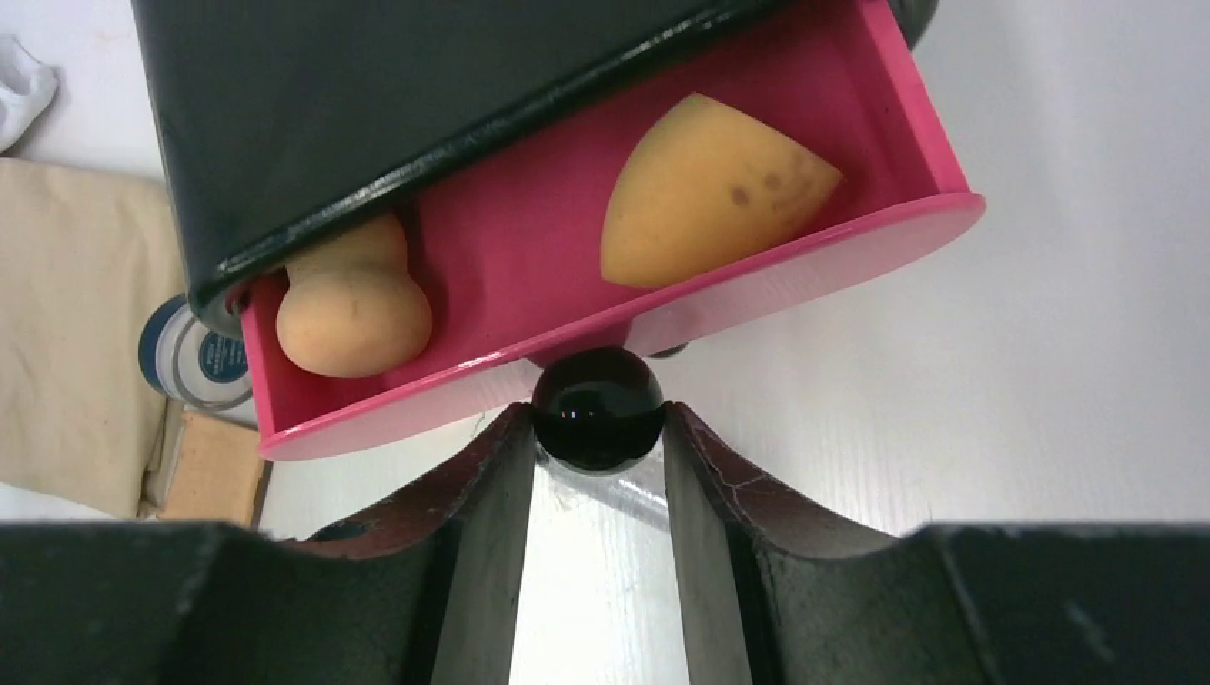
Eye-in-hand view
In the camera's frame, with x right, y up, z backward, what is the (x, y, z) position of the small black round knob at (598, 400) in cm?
[-0.1, -1.2, -13.0]
